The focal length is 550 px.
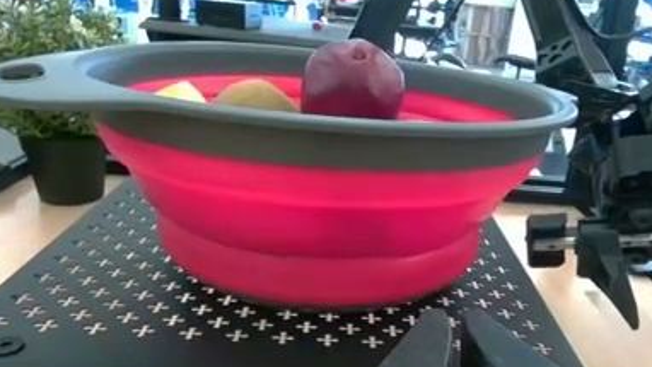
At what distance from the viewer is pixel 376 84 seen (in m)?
0.230

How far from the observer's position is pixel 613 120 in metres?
0.475

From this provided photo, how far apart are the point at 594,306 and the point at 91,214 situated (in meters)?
0.425

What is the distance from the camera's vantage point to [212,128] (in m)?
0.154

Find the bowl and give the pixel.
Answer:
(313,210)

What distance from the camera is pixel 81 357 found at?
18.2cm

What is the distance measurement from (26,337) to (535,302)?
189 millimetres

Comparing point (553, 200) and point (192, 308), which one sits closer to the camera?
point (192, 308)

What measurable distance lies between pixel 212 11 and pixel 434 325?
48.07 inches

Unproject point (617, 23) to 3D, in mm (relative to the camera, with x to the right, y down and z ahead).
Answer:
(365, -202, 668)

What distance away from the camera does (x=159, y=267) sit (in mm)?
241

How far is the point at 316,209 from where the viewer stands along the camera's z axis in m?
0.165

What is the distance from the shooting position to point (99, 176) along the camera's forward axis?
0.664 metres

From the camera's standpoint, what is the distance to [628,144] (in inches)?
15.89

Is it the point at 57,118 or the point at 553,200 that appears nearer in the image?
the point at 57,118

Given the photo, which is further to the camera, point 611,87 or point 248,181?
point 611,87

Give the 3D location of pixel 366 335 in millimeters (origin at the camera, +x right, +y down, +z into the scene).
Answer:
(15, 55, 198)

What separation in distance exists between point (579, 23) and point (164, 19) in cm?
100.5
